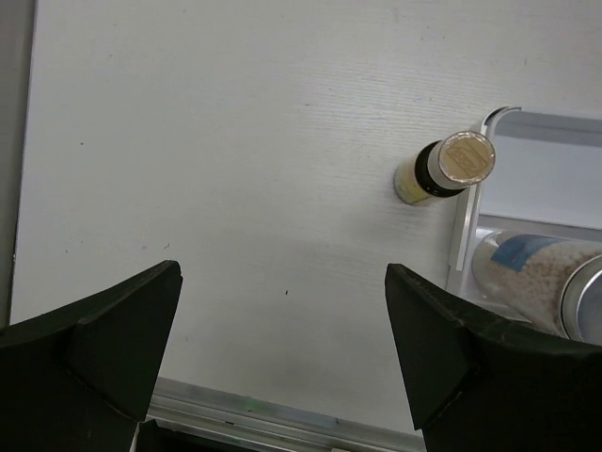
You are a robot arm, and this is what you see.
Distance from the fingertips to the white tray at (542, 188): 27.5 centimeters.
